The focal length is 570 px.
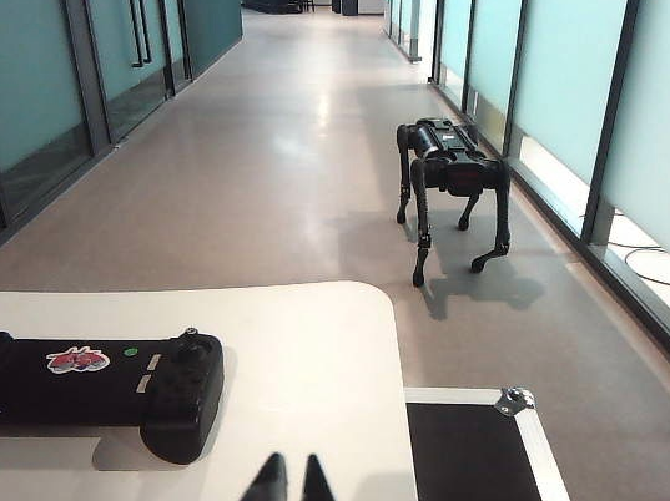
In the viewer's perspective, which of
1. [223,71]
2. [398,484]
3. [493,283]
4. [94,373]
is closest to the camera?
[398,484]

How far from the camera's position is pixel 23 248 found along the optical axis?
7.321 feet

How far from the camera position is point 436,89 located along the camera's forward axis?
15.909 ft

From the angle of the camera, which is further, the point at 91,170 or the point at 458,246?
the point at 91,170

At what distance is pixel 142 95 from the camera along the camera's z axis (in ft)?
12.632

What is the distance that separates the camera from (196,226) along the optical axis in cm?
241.8

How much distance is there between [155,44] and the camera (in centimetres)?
404.4

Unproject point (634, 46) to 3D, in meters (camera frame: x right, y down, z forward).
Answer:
(0.943, -0.642, 1.768)

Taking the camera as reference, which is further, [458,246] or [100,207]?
[100,207]

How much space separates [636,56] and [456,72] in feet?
7.963

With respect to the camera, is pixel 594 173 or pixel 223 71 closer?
pixel 594 173

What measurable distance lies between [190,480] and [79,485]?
0.071 m

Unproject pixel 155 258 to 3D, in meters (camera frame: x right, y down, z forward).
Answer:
(-0.679, 0.030, 2.164)

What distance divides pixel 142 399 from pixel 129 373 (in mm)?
36

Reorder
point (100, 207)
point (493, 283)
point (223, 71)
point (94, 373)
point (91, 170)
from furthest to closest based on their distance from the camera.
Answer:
point (223, 71)
point (91, 170)
point (100, 207)
point (493, 283)
point (94, 373)

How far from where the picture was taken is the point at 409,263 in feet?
6.969

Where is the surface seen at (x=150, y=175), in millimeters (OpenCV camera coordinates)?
(-959, -393, 2968)

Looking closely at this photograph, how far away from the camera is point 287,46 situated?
6127 millimetres

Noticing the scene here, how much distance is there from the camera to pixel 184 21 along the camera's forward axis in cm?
461.9

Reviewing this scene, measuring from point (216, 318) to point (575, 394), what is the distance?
1.237 metres

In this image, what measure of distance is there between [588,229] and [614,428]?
94.9 centimetres

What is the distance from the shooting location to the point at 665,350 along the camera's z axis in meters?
1.631

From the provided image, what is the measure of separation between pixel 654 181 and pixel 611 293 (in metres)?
0.425
